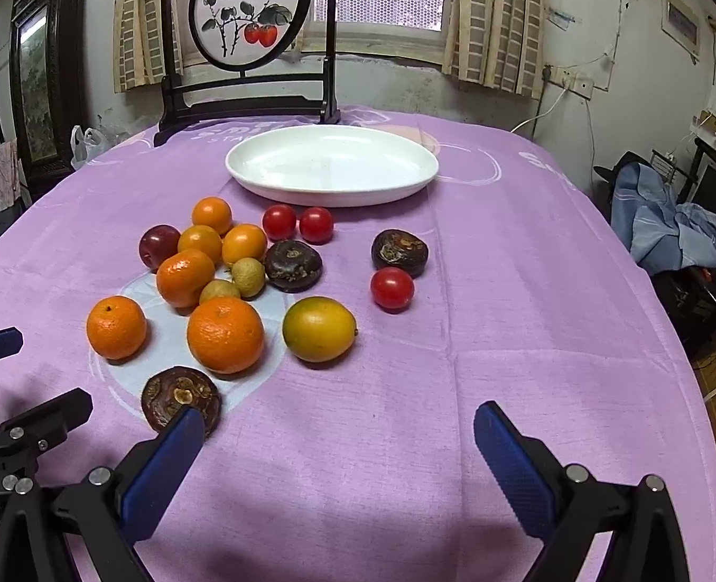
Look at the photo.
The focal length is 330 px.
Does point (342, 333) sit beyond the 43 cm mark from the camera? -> no
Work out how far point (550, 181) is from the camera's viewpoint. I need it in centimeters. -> about 43.2 cm
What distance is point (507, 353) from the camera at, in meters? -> about 0.197 m
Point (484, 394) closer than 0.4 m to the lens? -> yes
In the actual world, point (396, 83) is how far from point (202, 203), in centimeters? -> about 102.7 cm
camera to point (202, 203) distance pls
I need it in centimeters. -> about 26.4 cm
